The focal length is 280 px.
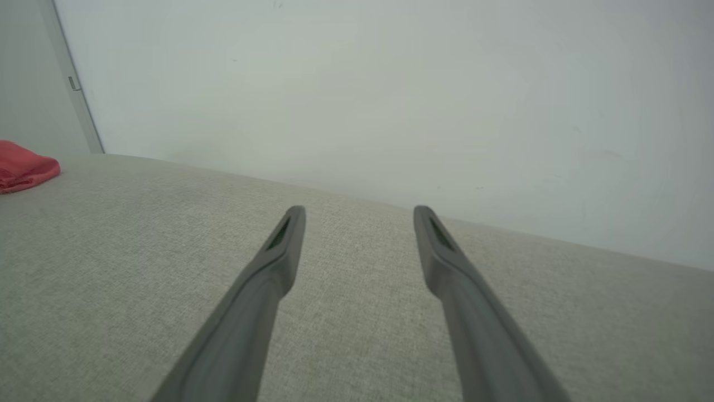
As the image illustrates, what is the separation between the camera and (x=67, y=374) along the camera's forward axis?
0.438 feet

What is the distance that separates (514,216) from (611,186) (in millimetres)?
142

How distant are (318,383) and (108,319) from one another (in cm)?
14.1

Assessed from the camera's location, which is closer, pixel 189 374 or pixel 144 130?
pixel 189 374

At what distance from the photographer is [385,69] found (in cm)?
44.3

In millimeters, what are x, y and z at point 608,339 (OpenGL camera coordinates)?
(168, -94, -172)

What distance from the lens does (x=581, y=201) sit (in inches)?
16.61

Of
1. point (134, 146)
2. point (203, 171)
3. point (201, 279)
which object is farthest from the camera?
point (134, 146)

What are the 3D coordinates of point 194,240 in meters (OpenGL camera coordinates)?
(-0.145, -0.038, -0.245)

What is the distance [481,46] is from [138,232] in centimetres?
48.0

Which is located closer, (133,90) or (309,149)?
(309,149)

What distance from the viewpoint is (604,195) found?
1.335ft

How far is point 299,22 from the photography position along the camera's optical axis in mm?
460

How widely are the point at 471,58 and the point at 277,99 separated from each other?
1.149 feet

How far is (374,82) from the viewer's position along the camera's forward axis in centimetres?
45.7

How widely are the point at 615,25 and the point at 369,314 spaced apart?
0.465 metres

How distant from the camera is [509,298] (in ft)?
0.659

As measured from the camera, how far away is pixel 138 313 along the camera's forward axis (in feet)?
0.561

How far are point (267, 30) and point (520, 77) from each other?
0.428 m

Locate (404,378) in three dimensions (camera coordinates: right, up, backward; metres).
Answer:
(0.026, -0.098, -0.145)

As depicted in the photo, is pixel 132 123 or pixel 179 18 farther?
pixel 132 123

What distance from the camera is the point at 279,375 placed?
14.3cm

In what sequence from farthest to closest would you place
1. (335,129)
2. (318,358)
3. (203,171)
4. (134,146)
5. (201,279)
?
(134,146) > (335,129) > (203,171) > (201,279) > (318,358)
